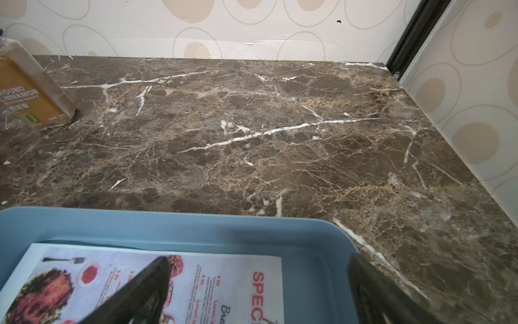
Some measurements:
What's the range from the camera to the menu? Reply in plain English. It's roughly 13.8 centimeters from the lens.
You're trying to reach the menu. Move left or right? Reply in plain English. It's left for the menu.
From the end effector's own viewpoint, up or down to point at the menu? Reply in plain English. Down, in its own frame.
